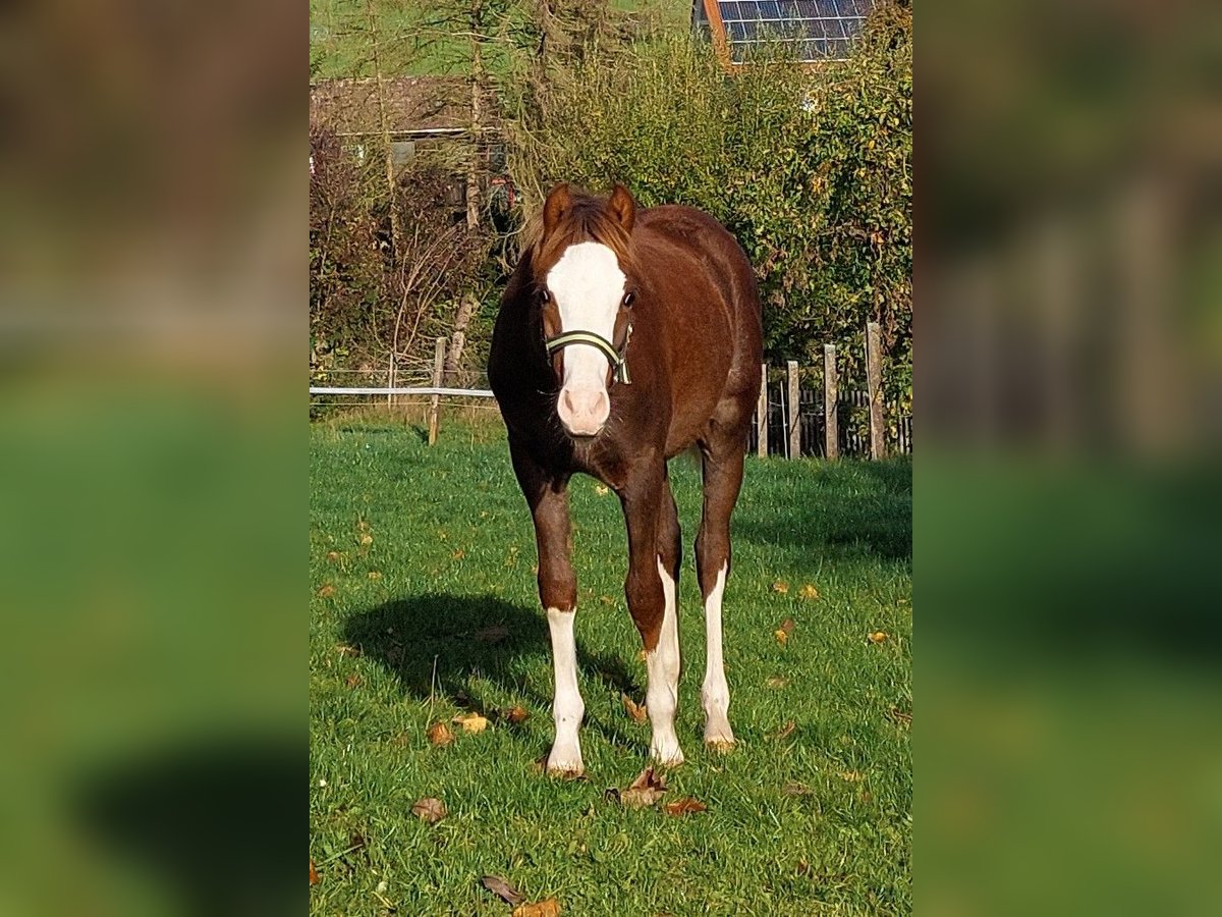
Measured from the camera, the chestnut horse at (x=619, y=415) is 4.79 m away.
